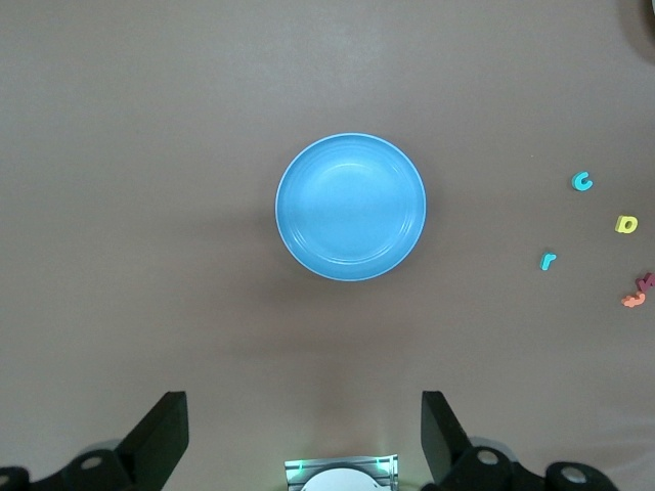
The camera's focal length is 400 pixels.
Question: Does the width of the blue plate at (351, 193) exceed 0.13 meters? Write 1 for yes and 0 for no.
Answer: 1

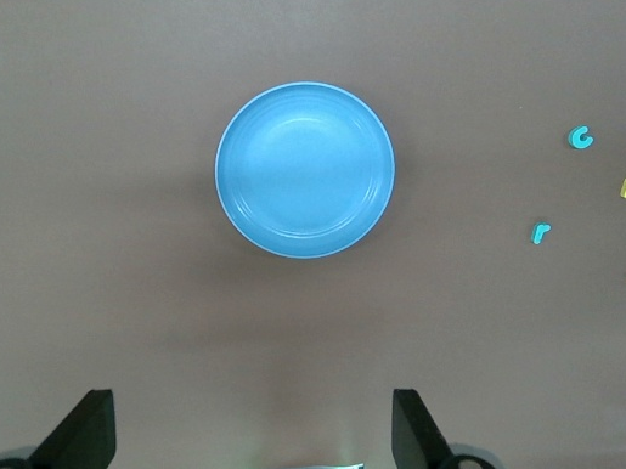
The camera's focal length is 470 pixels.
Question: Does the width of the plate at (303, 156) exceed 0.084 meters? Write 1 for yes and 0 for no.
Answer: 1

